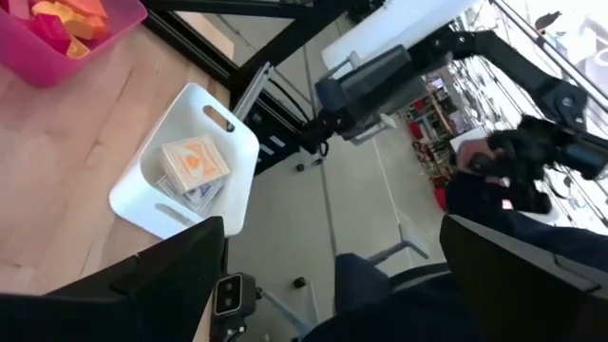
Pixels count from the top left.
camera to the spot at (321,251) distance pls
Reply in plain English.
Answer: Measured from the camera, the spot at (321,251) is 216.4 cm away.
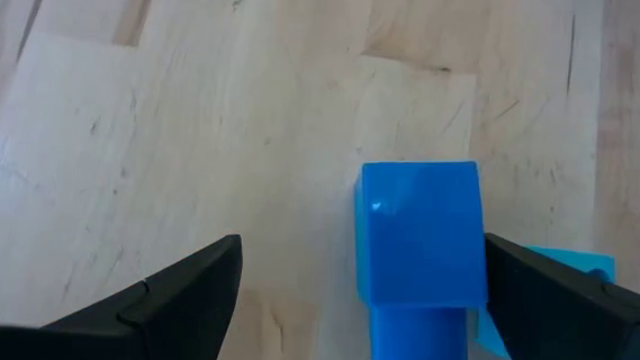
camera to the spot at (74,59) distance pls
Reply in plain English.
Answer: Measured from the camera, the spot at (74,59) is 14.3 cm away.
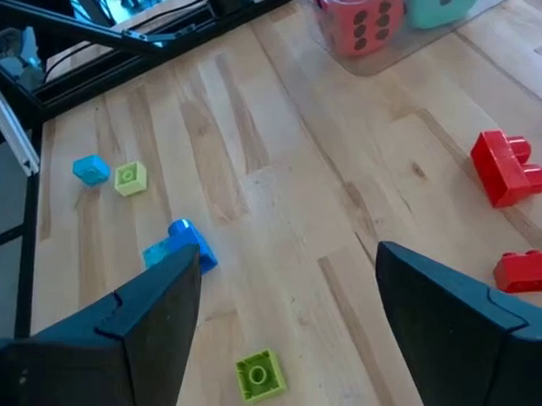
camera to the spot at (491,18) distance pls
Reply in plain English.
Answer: Measured from the camera, the spot at (491,18) is 44.0 cm away.
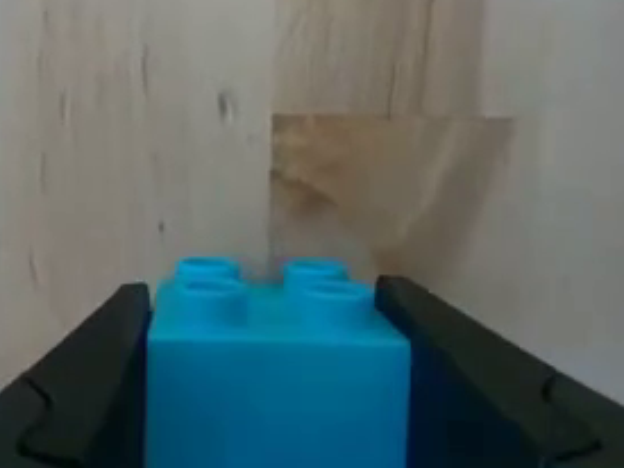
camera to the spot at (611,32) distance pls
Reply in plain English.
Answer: Measured from the camera, the spot at (611,32) is 12.7 cm away.
